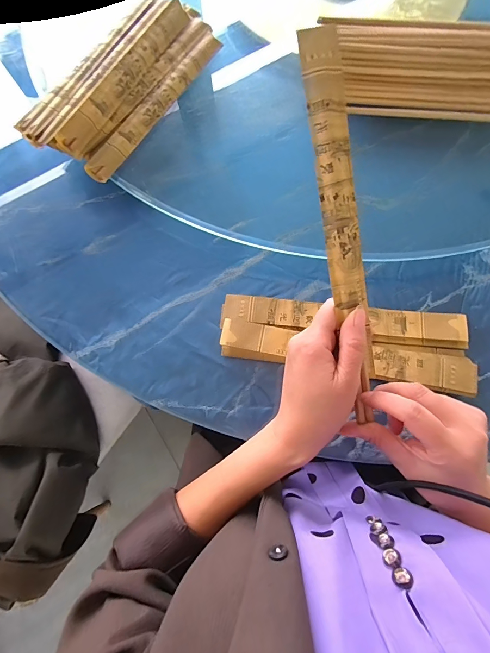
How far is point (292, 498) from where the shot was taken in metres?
0.309

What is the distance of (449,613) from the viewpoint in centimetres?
18.1

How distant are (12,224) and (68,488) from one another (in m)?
0.421

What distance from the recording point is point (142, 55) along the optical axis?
40.5 centimetres

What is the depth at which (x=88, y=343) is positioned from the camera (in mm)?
379

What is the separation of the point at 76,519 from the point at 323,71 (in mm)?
705

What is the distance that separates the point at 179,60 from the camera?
1.397 feet

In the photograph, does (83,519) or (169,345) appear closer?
(169,345)

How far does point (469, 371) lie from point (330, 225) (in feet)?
0.731

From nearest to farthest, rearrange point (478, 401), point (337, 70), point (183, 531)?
point (337, 70)
point (183, 531)
point (478, 401)

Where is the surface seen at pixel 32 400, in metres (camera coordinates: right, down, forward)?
(-0.369, 0.128, 0.573)

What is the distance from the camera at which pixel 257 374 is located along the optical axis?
0.360 meters

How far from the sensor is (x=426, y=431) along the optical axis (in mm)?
227

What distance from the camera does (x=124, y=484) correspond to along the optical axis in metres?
1.044

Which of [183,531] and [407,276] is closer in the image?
[183,531]

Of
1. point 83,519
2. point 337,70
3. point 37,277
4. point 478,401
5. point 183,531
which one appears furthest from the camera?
point 83,519

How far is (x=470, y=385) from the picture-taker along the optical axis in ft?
1.074

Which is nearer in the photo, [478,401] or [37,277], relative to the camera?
[478,401]

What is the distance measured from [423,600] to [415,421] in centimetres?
10.3

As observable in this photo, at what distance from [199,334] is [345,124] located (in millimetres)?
245

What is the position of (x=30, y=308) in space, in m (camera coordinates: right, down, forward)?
(-0.254, -0.022, 0.390)

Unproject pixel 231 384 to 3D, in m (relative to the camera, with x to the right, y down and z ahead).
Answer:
(-0.015, 0.065, 0.362)

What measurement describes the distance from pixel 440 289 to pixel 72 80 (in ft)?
1.669
